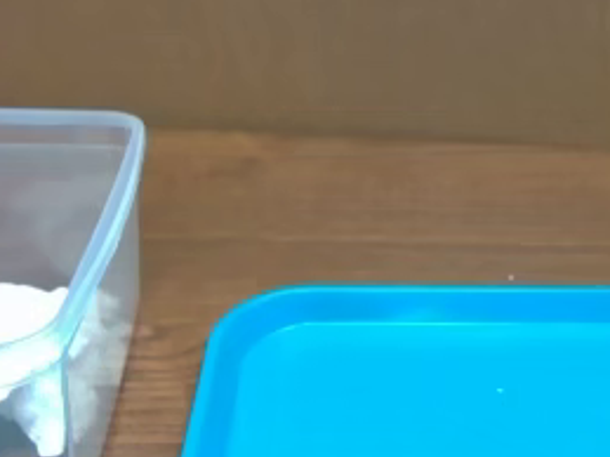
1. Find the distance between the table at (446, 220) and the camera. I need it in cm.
I'd say 50 centimetres.
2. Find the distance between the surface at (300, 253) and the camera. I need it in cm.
I'd say 47 centimetres.
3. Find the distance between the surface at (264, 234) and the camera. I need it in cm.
I'd say 49 centimetres.
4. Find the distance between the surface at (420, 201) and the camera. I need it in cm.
I'd say 53 centimetres.
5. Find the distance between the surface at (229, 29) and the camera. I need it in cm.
I'd say 60 centimetres.
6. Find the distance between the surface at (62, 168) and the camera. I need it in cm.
I'd say 39 centimetres.
